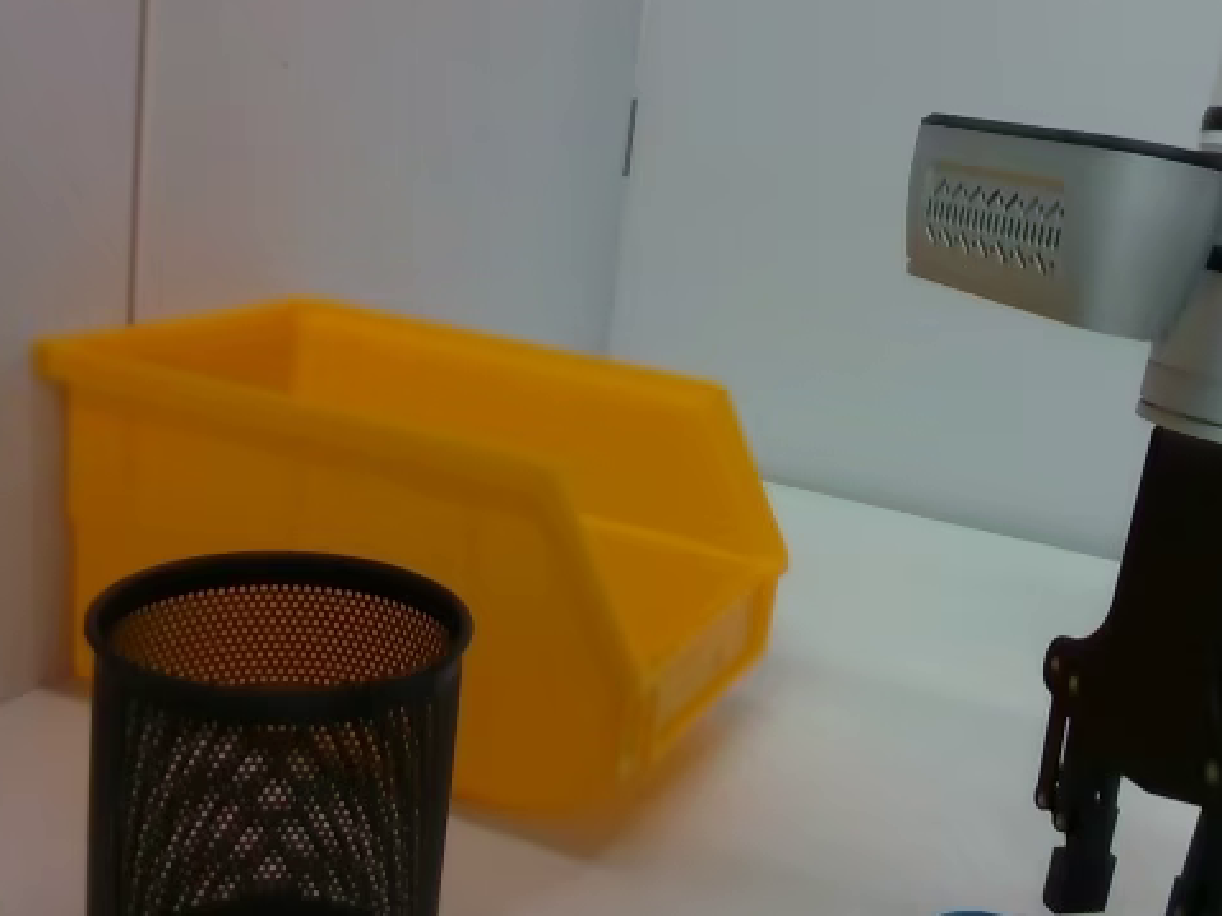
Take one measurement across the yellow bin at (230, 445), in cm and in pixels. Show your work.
True size ≈ 24.0 cm
Edges: (67, 483), (767, 630)
Size in pixels = √((767 − 67)² + (630 − 483)²) = 715 px
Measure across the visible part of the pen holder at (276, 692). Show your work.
True size ≈ 7.5 cm
Edges: (93, 798), (447, 798)
Size in pixels = 447 − 93 = 354 px
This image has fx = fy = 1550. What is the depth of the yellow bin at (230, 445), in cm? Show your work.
Depth = focal length × true size ÷ size in pixels = 1550 × 24.0 ÷ 715 = 52.0 cm
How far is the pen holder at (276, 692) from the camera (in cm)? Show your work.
Depth = focal length × true size ÷ size in pixels = 1550 × 7.5 ÷ 354 = 32.8 cm
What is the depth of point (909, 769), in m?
0.56
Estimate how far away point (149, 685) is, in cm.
31.8
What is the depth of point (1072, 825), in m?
0.43
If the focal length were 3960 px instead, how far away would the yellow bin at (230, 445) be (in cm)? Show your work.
Depth = focal length × true size ÷ size in pixels = 3960 × 24.0 ÷ 715 = 132.9 cm
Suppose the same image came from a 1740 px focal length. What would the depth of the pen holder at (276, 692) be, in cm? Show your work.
Depth = focal length × true size ÷ size in pixels = 1740 × 7.5 ÷ 354 = 36.9 cm
